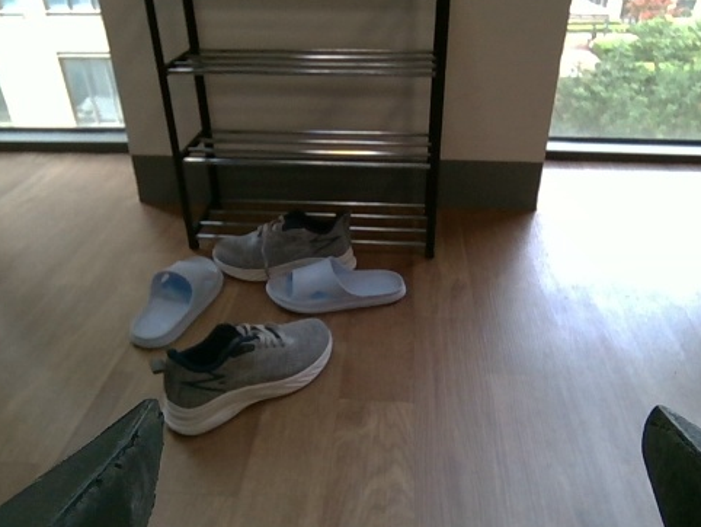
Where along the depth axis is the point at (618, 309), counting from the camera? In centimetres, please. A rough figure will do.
It's about 101 cm away.
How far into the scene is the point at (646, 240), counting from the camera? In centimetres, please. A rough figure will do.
It's 122 cm away.
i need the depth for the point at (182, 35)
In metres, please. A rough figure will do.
Estimated at 1.16 m.
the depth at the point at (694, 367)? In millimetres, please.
Depth: 874 mm.
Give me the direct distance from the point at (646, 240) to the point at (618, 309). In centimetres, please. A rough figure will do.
Looks like 29 cm.
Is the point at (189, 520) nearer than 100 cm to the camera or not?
Yes
